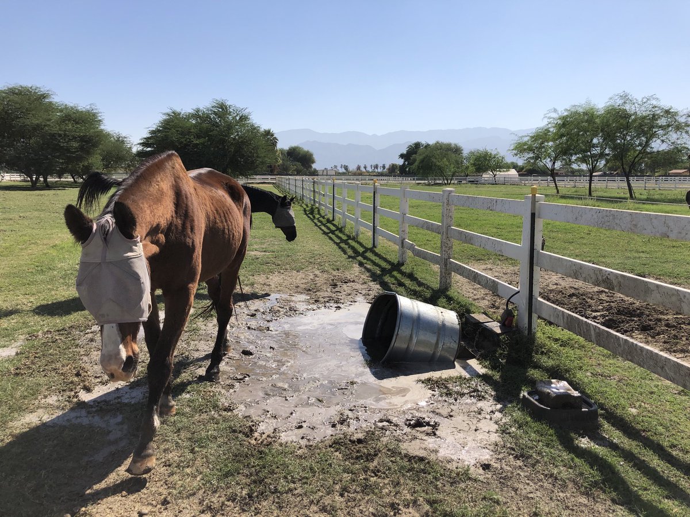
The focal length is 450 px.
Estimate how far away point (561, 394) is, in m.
3.04
